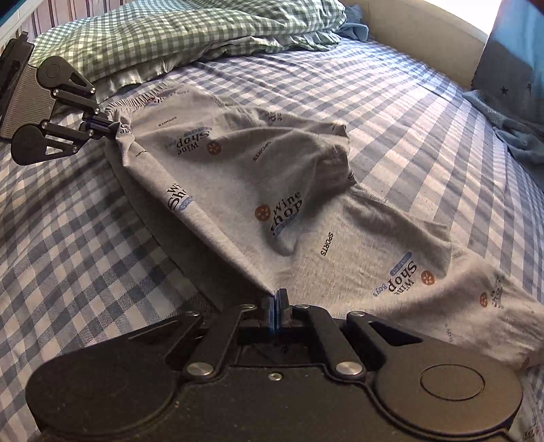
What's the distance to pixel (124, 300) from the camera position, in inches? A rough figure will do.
Around 7 inches
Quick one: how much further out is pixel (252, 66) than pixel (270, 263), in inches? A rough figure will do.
Around 9 inches
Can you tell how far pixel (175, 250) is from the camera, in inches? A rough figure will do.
Around 8 inches
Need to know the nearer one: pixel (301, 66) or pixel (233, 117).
Pixel (233, 117)
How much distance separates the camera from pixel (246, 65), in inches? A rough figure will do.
Around 17 inches
